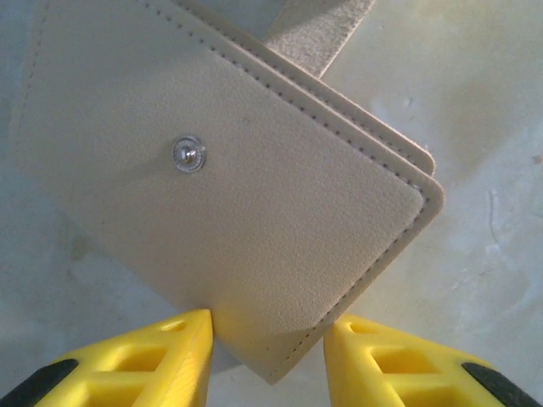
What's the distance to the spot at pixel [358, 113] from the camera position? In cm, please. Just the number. 7.5
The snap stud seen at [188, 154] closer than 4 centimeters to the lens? nope
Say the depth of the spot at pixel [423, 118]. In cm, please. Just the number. 9.5
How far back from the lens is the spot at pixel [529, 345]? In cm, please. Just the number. 9.4
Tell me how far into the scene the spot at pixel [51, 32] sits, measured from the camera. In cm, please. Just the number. 8.8
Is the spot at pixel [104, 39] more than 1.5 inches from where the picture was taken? yep
